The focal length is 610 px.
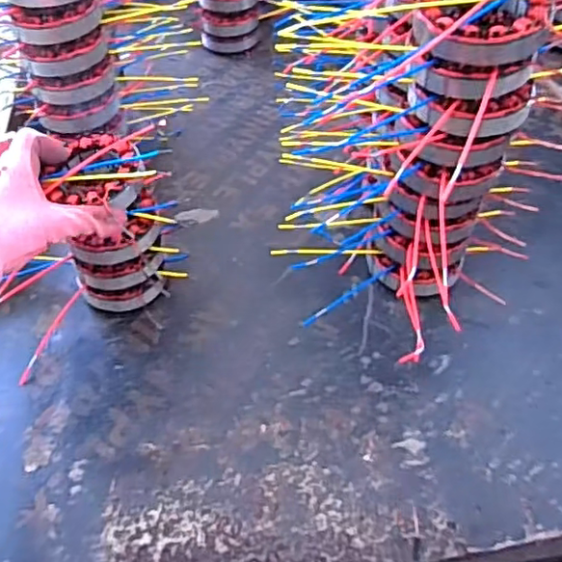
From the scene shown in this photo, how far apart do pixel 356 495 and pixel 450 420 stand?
0.101 meters

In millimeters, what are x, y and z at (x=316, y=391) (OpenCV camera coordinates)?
(26, 87, 548)

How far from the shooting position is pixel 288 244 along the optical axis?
0.642 meters

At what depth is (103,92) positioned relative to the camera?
0.588m

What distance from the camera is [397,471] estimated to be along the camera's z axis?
509 millimetres

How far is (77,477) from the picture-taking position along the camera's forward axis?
0.497 m

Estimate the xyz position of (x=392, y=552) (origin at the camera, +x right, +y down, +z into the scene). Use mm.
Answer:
(72, 180, 474)

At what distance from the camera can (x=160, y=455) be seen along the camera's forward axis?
511mm

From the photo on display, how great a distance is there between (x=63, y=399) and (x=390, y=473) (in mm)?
274

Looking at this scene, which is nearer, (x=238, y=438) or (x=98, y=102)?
(x=238, y=438)

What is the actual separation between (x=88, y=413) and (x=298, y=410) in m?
0.176

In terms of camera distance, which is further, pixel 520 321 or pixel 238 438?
pixel 520 321

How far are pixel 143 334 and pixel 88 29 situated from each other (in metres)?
0.296

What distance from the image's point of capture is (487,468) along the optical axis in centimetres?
51.4

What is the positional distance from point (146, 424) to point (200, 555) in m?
0.108

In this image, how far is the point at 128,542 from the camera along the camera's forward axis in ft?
1.550

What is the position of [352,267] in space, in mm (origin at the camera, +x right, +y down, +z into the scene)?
(67, -19, 622)

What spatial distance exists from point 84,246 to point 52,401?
5.32 inches

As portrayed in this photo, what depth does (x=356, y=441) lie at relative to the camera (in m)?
0.522

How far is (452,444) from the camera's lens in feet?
1.716
